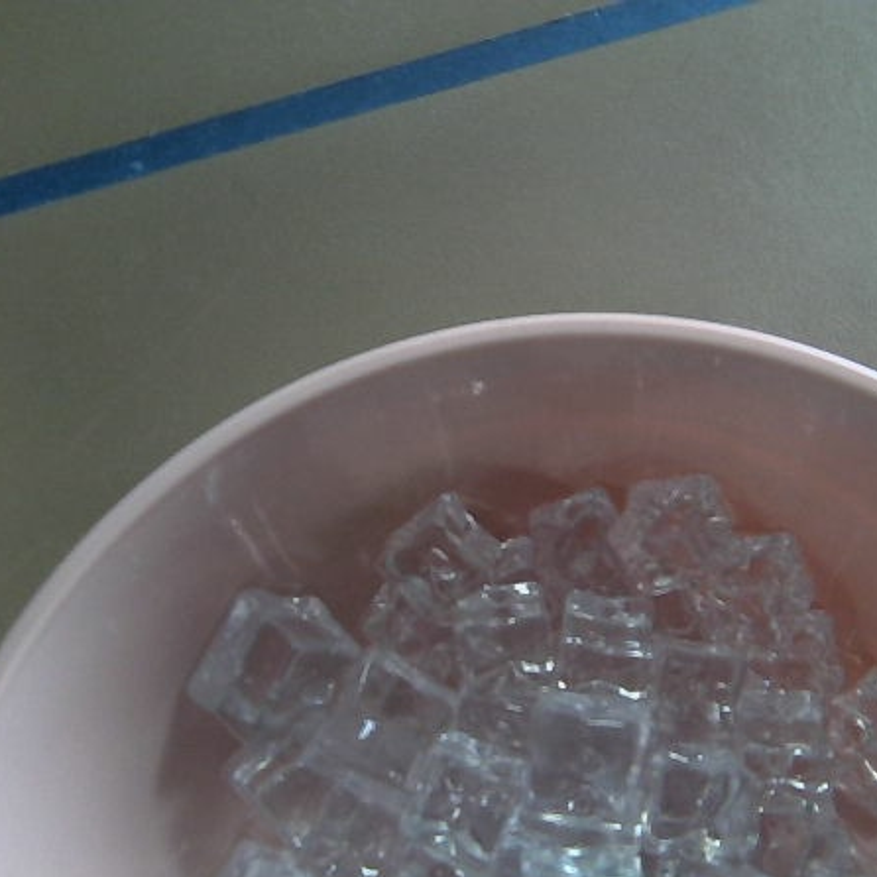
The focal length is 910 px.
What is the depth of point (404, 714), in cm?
18.8
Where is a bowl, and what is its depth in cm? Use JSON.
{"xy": [81, 820], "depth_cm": 16.1}
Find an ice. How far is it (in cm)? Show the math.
Position in the image: (278, 659)
Opposite edges: (237, 733), (314, 598)
Apparent size = √((314 − 237)² + (733 − 598)²) = 155 px
True size ≈ 3.1 cm
Depth = focal length × true size ÷ apparent size = 910 × 3.1 ÷ 155 = 18.2 cm
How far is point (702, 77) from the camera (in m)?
0.24
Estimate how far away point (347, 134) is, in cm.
24.3
